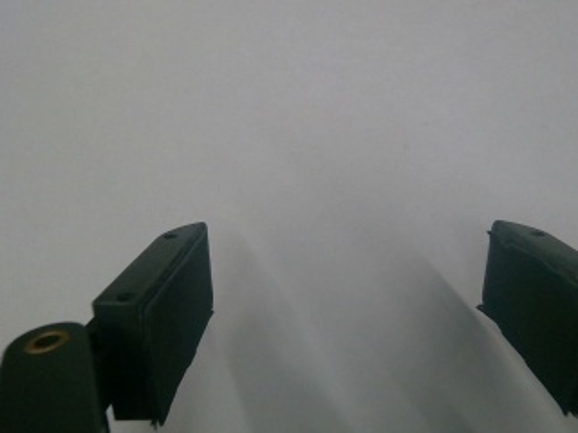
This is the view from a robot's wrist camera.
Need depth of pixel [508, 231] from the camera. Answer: 8.3 cm
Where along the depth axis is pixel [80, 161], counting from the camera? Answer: 15.0 cm
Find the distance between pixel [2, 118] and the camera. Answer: 16.7 cm
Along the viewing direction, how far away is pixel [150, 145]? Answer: 15.0 cm
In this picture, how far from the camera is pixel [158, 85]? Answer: 16.6 cm
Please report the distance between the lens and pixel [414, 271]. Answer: 11.4 cm
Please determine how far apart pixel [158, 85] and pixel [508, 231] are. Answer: 14.3 cm
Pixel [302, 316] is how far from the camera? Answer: 11.1 cm
